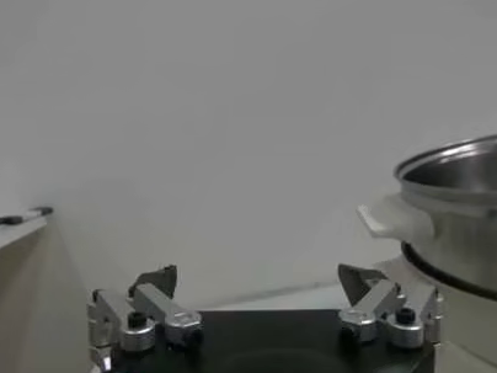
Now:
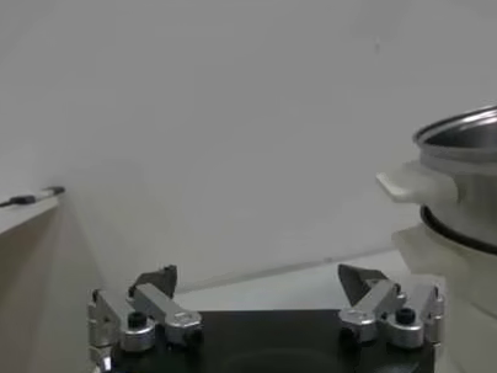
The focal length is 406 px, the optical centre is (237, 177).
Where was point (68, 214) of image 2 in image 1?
[56, 234]
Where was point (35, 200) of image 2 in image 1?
[22, 220]
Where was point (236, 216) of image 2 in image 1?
[224, 239]
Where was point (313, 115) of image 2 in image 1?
[301, 141]
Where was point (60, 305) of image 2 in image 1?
[45, 327]
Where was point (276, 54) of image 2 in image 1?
[265, 81]
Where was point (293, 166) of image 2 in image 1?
[281, 191]
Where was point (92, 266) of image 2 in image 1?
[79, 287]
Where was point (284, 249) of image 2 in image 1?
[271, 273]
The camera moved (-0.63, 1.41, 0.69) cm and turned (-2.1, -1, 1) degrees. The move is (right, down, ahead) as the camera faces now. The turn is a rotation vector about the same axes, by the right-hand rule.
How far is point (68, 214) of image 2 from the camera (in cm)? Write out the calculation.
Same point in image 1: (56, 234)
Lens distortion: small
With the camera's turn undone = (56, 234) rotated by (2.1, 1, -1) degrees = (66, 222)
Parallax in y = 222 - 214 = 8 px, too small to triangulate
Depth by eye: about 69.4 cm
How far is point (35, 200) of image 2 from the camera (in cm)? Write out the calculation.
Same point in image 1: (22, 220)
Lens distortion: small
With the camera's turn undone = (22, 220) rotated by (2.1, 1, -1) degrees = (32, 208)
Parallax in y = 208 - 200 = 8 px, too small to triangulate
Depth by eye: about 61.8 cm
